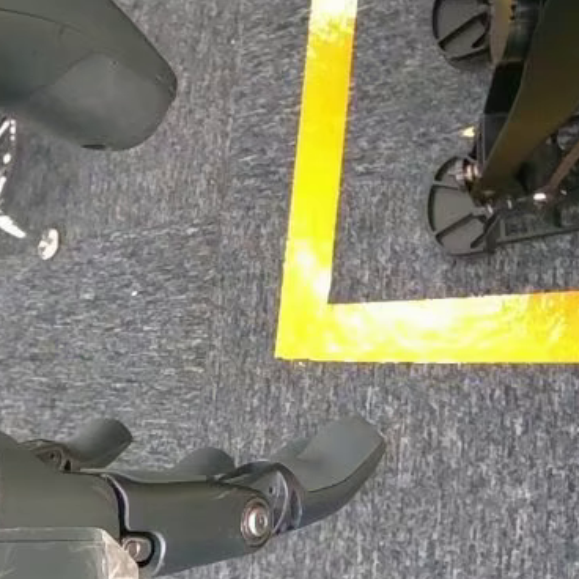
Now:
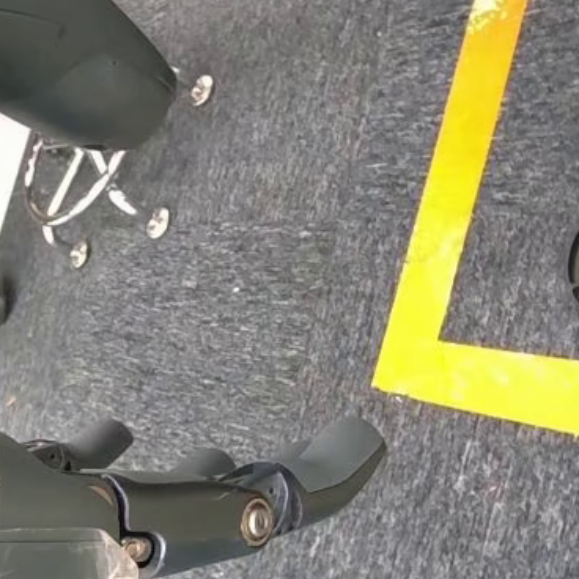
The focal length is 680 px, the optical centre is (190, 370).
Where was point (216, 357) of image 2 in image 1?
[124, 360]
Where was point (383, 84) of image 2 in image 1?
[243, 85]
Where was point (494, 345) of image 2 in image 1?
[377, 298]
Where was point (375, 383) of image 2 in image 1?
[277, 353]
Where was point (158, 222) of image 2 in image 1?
[48, 243]
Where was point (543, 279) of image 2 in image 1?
[409, 233]
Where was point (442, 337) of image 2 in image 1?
[331, 300]
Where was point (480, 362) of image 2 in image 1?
[367, 316]
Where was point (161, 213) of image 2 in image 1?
[50, 234]
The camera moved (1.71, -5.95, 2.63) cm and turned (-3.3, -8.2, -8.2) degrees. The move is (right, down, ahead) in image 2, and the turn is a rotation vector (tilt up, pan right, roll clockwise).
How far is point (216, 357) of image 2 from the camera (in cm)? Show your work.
In image 1: (124, 360)
Lens distortion: small
Without the rotation = (124, 360) rotated by (3.3, 8.2, 8.2) degrees = (226, 319)
Disparity in y = 319 - 357 = -38 px
Pixels from centre = 319 - 370 = -51 px
Depth = (focal length · move down - pixels from centre · move ahead) / disparity = (680 · (-5.95) - (-51) · 2.63) / (-38) = (-4046 - (-134.13)) / (-38) = -3911.87 / (-38) = 102.9 cm
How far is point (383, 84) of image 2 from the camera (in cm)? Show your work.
In image 1: (243, 85)
Lens distortion: small
Without the rotation = (243, 85) rotated by (3.3, 8.2, 8.2) degrees = (391, 48)
Disparity in y = 48 - 84 = -36 px
Pixels from centre = 48 - 370 = -322 px
Depth = (focal length · move down - pixels from centre · move ahead) / disparity = (680 · (-5.95) - (-322) · 2.63) / (-36) = (-4046 - (-846.86)) / (-36) = -3199.14 / (-36) = 88.9 cm
